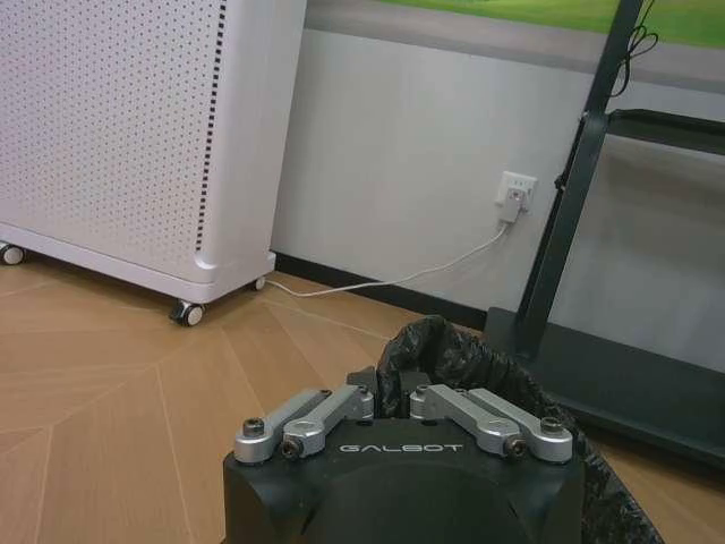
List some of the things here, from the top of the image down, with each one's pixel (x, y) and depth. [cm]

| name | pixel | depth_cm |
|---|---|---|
| black cable | [640, 33] | 99.4 |
| black metal shelf | [663, 128] | 80.3 |
| white air purifier | [142, 142] | 85.2 |
| white wall socket | [510, 180] | 113.4 |
| white power plug | [514, 194] | 112.2 |

